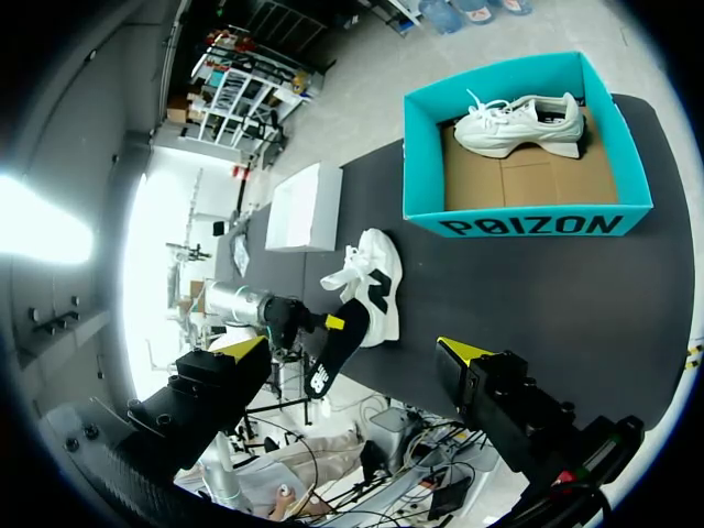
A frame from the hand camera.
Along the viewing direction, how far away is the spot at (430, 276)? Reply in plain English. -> The camera is 19.6 inches from the spot at (430, 276).
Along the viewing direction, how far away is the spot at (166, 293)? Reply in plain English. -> The camera is 50.4 inches from the spot at (166, 293).
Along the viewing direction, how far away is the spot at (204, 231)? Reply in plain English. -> The camera is 147.4 inches from the spot at (204, 231).
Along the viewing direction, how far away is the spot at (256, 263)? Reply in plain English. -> The camera is 52.6 inches from the spot at (256, 263).
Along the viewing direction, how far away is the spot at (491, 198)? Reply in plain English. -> The camera is 15.6 inches from the spot at (491, 198).
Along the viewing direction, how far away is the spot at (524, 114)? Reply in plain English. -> The camera is 10.0 inches from the spot at (524, 114).
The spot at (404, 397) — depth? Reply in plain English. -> 19.8 inches.
